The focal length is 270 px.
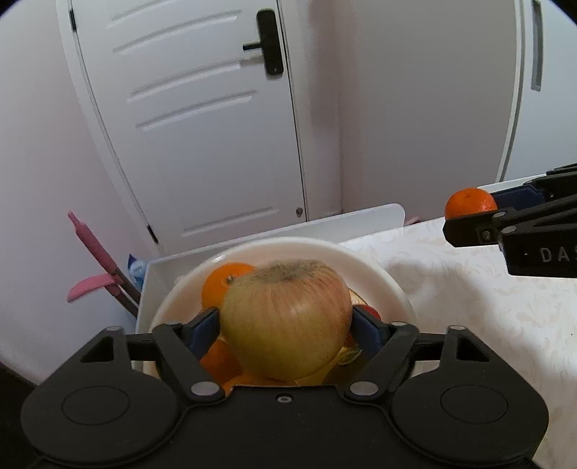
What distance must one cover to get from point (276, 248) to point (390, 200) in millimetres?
725

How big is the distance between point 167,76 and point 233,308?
102.6 cm

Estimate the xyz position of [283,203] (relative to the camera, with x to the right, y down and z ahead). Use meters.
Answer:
(-0.009, -0.225, 1.291)

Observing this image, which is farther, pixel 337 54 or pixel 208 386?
pixel 337 54

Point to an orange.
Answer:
(224, 280)

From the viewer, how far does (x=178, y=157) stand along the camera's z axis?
3.305 ft

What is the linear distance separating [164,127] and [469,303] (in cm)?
109.5

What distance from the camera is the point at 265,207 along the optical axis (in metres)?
1.282

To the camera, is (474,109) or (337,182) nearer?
(474,109)

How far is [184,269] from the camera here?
25.0cm

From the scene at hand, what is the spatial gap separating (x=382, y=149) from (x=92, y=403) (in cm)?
91.5

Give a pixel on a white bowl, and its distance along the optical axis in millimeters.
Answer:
(375, 265), 216 millimeters

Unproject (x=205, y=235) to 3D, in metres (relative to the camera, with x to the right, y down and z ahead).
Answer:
(-0.398, -0.076, 1.306)

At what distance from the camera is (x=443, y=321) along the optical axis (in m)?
0.202

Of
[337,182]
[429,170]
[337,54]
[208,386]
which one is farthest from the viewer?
[337,182]

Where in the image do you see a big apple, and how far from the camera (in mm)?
(287,319), 113 mm

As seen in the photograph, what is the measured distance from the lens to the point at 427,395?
0.053 meters

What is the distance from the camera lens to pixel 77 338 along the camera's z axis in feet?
1.875

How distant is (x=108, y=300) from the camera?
0.797 m

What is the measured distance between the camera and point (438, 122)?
0.492m
